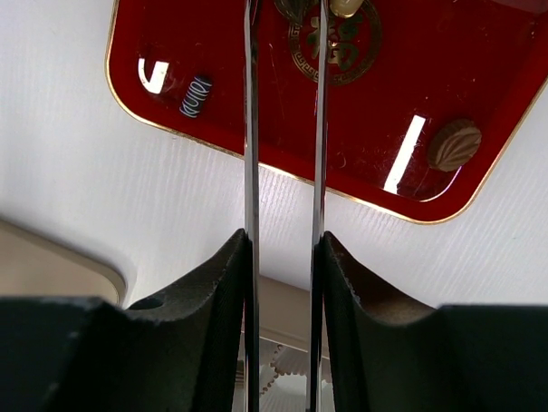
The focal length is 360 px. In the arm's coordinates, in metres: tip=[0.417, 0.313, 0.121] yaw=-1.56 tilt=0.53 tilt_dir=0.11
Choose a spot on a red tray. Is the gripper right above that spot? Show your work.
Red tray: at (427, 55)
Going straight down, the gripper lands at: (294, 178)
Gap right in the image ≈ 0.079 m
Gap up in the image ≈ 0.075 m
Image right, in the arm's axes = (cos(yaw), sin(yaw)) = (cos(-1.56), sin(-1.56)) = (0.011, -1.000)
Image up, in the arm's axes = (-sin(yaw), cos(yaw)) = (1.000, 0.011)
Move = gap right × image right + gap up × image up = 0.079 × (0.011, -1.000) + 0.075 × (1.000, 0.011) = (0.076, -0.078) m
Target = tip + move = (0.417, 0.313) + (0.076, -0.078) = (0.493, 0.235) m
Length of the move = √(0.076² + (-0.078)²) = 0.109 m
Lined up (within 0.02 m)? 0.109 ≥ 0.02, so no
